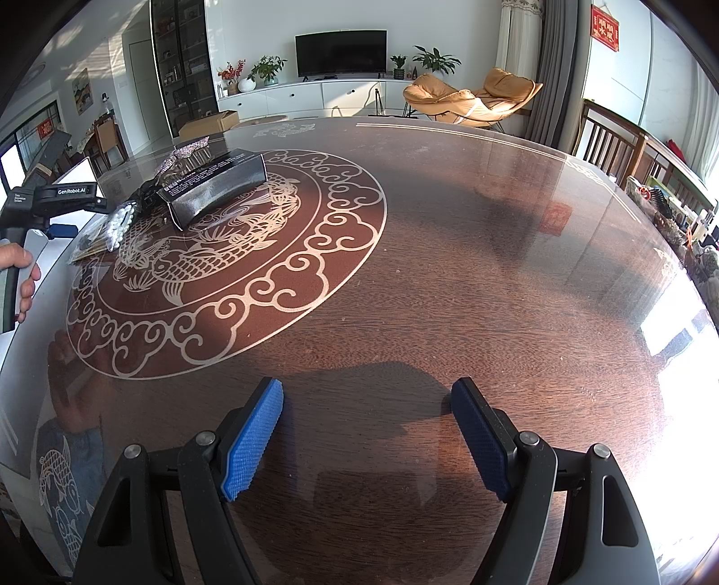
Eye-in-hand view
### How far away from the viewer does point column 415, row 533 sit?
A) 4.6 cm
B) 8.2 cm
C) 14.5 cm
D) 2.6 cm
B

### which one is more distant the black box located at column 215, row 189 or point column 193, row 342
A) point column 193, row 342
B) the black box located at column 215, row 189
B

### I need to know if the round dark wooden table located at column 448, row 270 is closer than 30 cm to the camera.
A) No
B) Yes
B

### What's the distance to point column 439, row 134 from the camera position?
A) 36.1 cm
B) 65.1 cm
A

### What's the z-distance of point column 550, row 191 from the camera?
A) 26.2 cm
B) 14.5 cm
C) 47.3 cm
A

### Depth of point column 545, row 400 from the viewer?
A) 7.2 cm
B) 11.4 cm
B

### Given point column 380, row 128 and point column 556, row 272, return the one farther from the camera.
A) point column 380, row 128
B) point column 556, row 272
A

### How far would I have to move to get from the round dark wooden table located at column 448, row 270 to the black box located at column 215, row 189 in a straight line?
A) 11.9 cm
B) 21.3 cm
B

